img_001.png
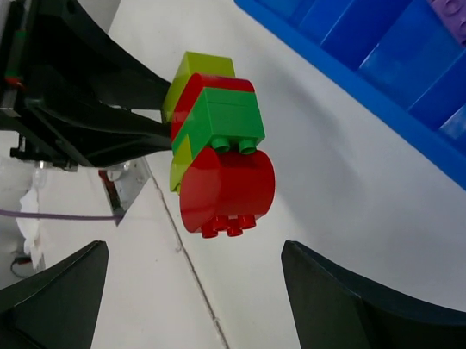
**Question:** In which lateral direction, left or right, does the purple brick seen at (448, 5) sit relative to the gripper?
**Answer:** Right, as far as I can tell.

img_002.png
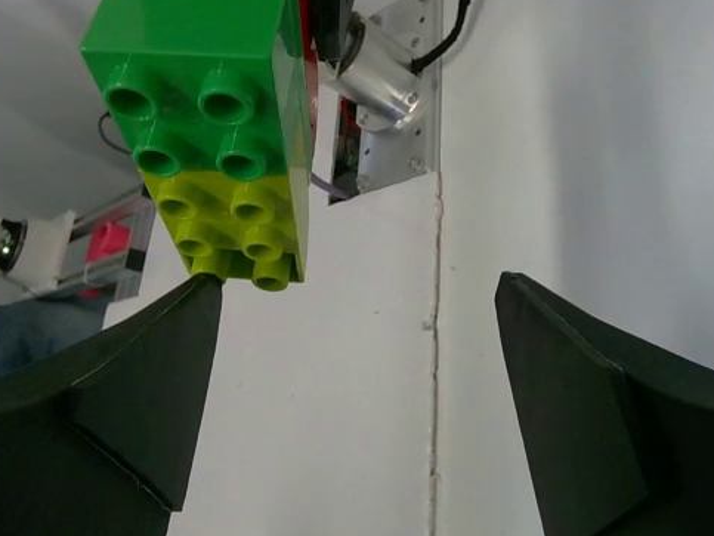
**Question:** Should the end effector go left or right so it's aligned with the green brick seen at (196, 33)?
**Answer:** Confirmed: left.

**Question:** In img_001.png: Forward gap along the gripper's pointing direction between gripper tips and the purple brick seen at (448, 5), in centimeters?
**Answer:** 13.8 cm forward.

